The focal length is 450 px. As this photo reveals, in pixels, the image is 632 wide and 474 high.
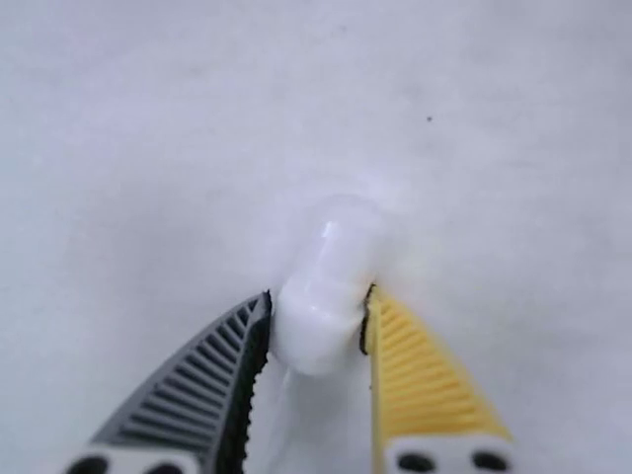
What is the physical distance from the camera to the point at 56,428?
18.6 cm

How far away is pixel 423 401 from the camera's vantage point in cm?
9.0

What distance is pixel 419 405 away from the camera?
0.089 meters
